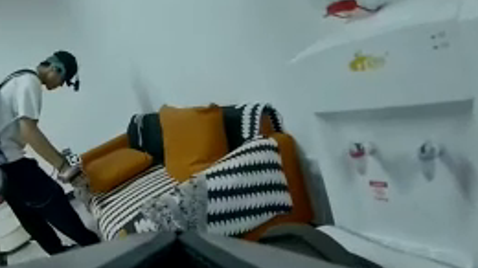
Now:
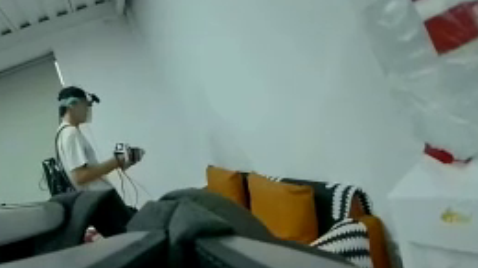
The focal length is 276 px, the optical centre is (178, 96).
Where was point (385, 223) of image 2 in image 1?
[297, 138]
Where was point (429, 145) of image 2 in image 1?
[331, 4]
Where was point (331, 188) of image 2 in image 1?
[240, 108]
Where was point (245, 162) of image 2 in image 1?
[160, 101]
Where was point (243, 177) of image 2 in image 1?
[158, 114]
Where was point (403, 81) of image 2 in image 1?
out of view
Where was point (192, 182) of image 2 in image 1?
[111, 133]
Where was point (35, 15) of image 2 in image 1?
out of view
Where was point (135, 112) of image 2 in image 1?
hidden
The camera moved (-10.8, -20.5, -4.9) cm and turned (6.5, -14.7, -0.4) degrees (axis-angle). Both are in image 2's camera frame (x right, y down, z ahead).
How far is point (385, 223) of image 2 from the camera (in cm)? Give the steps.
Same point in image 1: (297, 138)
Lens distortion: too large to triangulate
Estimated depth: about 82.7 cm
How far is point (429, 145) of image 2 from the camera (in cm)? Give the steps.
Same point in image 1: (331, 4)
Lens distortion: too large to triangulate
Estimated depth: about 41.0 cm
